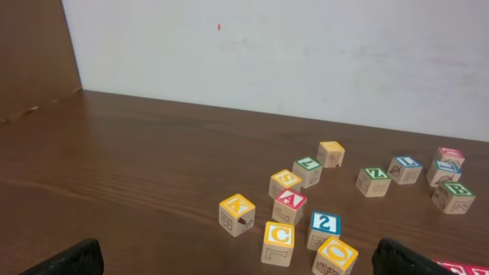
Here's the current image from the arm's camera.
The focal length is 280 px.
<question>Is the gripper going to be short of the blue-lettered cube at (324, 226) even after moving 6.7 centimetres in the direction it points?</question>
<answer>Yes</answer>
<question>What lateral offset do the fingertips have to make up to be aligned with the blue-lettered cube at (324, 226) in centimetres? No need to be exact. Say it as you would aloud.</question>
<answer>Right by nine centimetres</answer>
